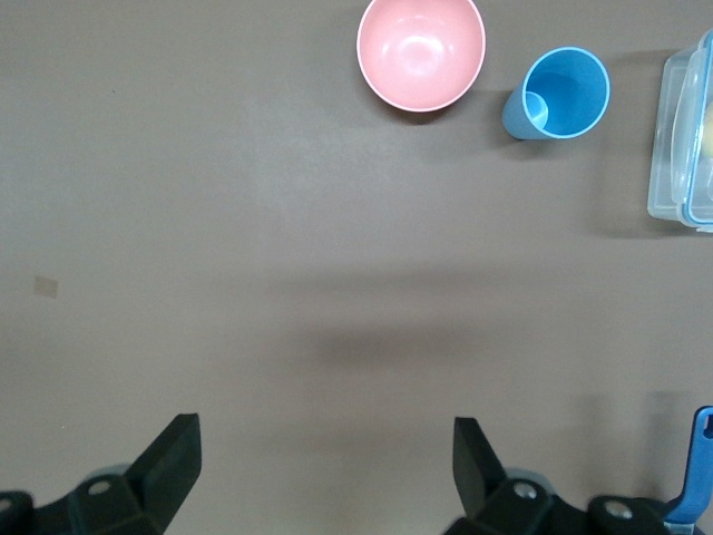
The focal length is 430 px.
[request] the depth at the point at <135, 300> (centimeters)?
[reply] 55.0 centimeters from the camera.
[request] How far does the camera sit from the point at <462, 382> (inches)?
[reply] 22.1 inches from the camera.
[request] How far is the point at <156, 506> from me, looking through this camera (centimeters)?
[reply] Approximately 11.7 centimeters.
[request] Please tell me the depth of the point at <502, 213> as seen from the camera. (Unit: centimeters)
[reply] 52.8 centimeters, roughly.
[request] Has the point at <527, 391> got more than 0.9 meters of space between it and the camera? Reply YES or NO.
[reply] NO.
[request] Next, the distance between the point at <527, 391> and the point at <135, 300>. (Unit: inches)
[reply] Approximately 20.6 inches.
